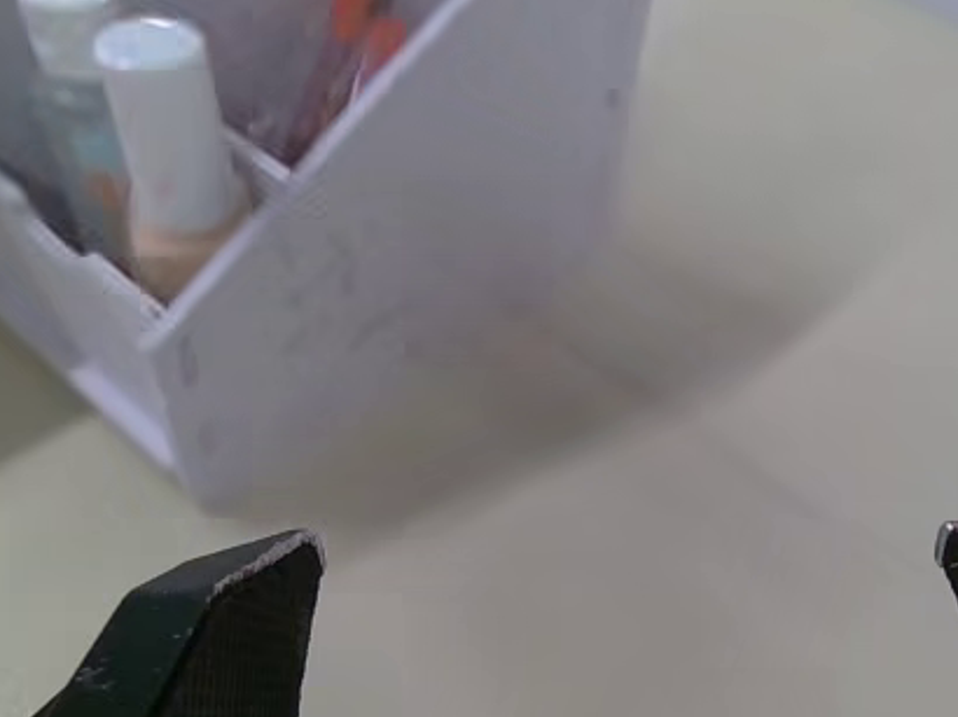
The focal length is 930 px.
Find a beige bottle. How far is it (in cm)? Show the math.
Pixel: (190, 202)
Endpoints: (153, 17), (198, 273)
Apparent size = √((198 - 153)² + (273 - 17)²) = 260 px
True size ≈ 5.8 cm
Distance = focal length · true size / apparent size = 930 · 5.8 / 260 = 20.7 cm
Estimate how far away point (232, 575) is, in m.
0.078
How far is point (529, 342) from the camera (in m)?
0.331
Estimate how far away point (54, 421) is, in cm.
28.2
